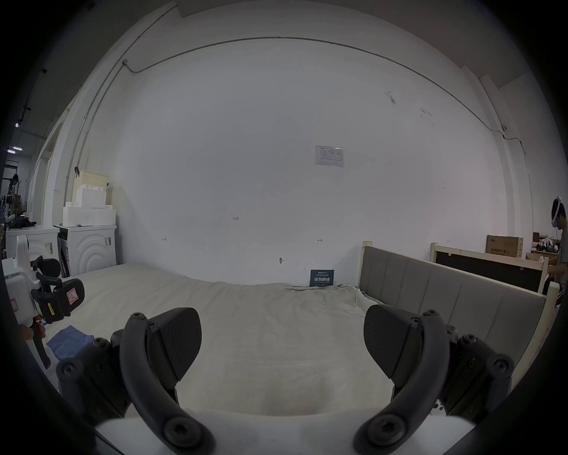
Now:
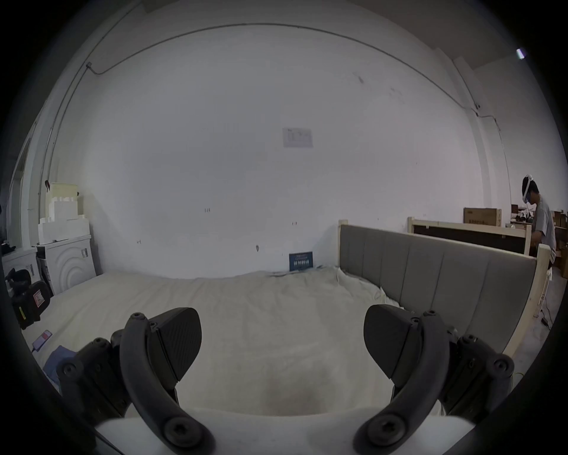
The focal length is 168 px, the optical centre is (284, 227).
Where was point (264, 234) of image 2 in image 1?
[288, 248]
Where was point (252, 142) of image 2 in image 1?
[284, 156]
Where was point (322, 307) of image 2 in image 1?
[338, 326]
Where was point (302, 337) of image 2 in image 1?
[315, 352]
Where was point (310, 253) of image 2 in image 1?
[331, 271]
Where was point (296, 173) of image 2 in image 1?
[325, 191]
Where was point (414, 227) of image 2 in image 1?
[436, 253]
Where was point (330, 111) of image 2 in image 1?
[362, 131]
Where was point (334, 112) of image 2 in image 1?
[365, 132]
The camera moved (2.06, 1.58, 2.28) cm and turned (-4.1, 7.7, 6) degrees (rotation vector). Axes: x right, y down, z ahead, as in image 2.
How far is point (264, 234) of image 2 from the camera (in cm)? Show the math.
Match in image 1: (288, 248)
Lens distortion: small
With the camera's turn undone = (288, 248) rotated by (4.1, -7.7, -6) degrees = (267, 237)
Disparity in x = 267 - 264 = 3 px, too small to triangulate
Estimated depth: about 116.5 cm
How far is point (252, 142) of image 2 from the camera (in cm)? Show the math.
Match in image 1: (284, 156)
Lens distortion: too large to triangulate
Estimated depth: about 109.3 cm
